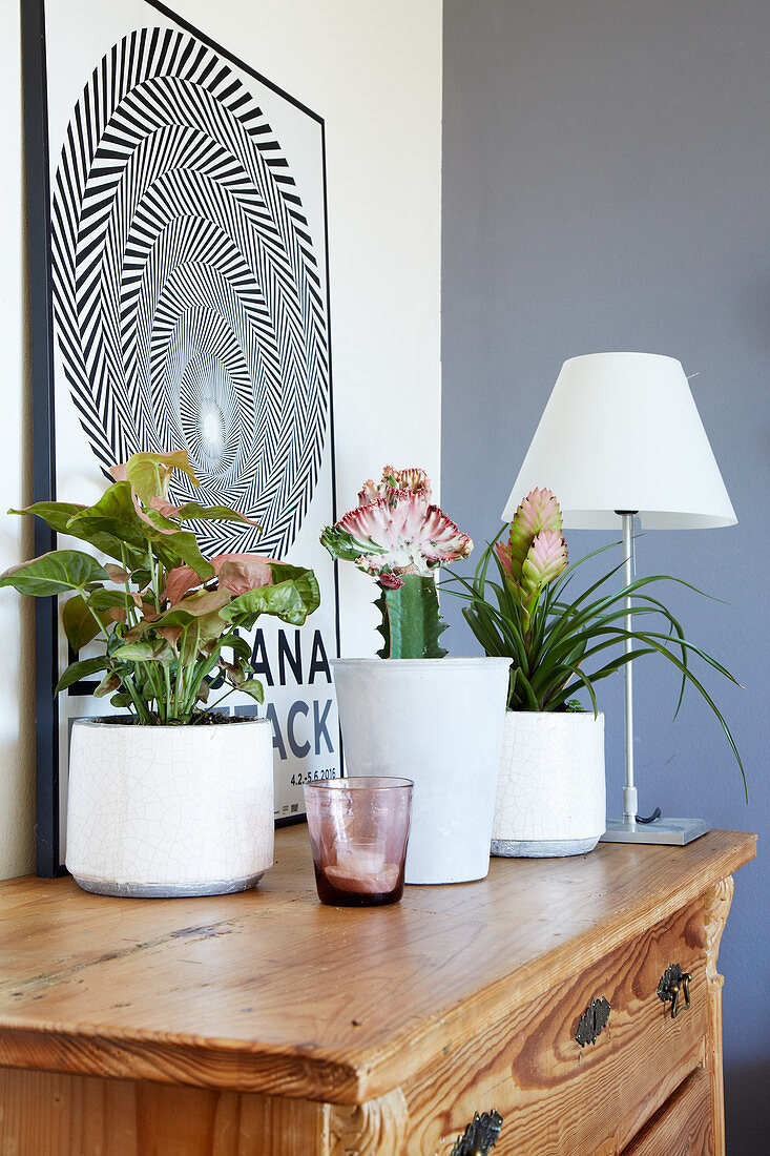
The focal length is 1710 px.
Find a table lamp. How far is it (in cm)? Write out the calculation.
Location: (621, 481)
Edges: (614, 353), (652, 842)
Size in pixels = √((652 − 614)² + (842 − 353)²) = 490 px
Physical size ≈ 49.0 cm
Distance = focal length × physical size / size in pixels = 1710 × 49.0 / 490 = 171.0 cm
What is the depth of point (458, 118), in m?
2.176
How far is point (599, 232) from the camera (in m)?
2.086
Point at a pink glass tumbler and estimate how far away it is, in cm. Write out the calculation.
Location: (358, 839)
Edges: (357, 906), (360, 776)
Size in pixels = √((360 − 357)² + (906 − 776)²) = 130 px
Physical size ≈ 9.7 cm
Distance = focal length × physical size / size in pixels = 1710 × 9.7 / 130 = 127.6 cm
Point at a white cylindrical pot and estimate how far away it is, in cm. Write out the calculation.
Location: (432, 750)
Edges: (403, 660), (469, 880)
Size in pixels = √((469 − 403)² + (880 − 660)²) = 230 px
Physical size ≈ 18.4 cm
Distance = focal length × physical size / size in pixels = 1710 × 18.4 / 230 = 136.8 cm
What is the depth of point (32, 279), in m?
1.424
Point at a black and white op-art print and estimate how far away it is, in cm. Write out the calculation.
Location: (191, 282)
Edges: (136, 33), (251, 545)
Size in pixels = √((251 − 136)² + (545 − 33)²) = 525 px
Physical size ≈ 49.7 cm
Distance = focal length × physical size / size in pixels = 1710 × 49.7 / 525 = 161.9 cm
